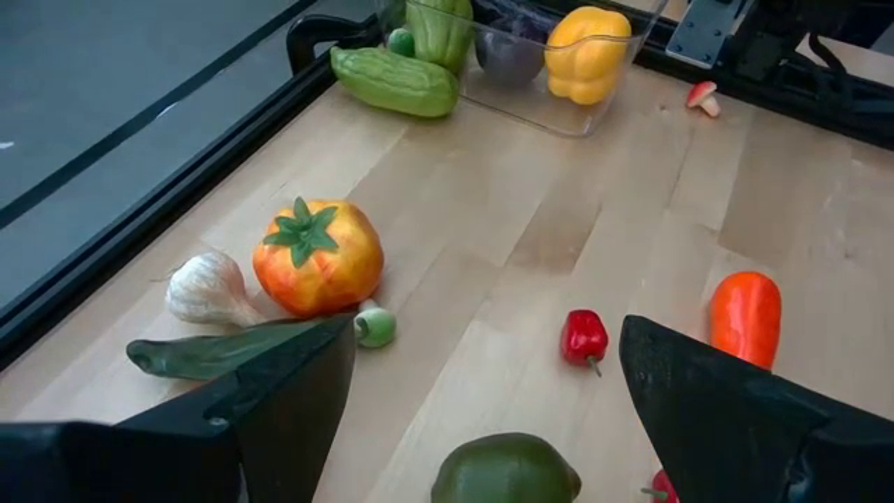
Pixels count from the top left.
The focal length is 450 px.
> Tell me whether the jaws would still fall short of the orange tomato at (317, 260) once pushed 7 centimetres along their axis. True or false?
True
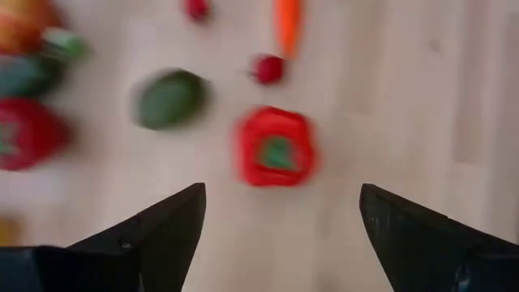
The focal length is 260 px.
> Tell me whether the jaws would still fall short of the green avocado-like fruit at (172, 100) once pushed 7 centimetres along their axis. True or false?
True
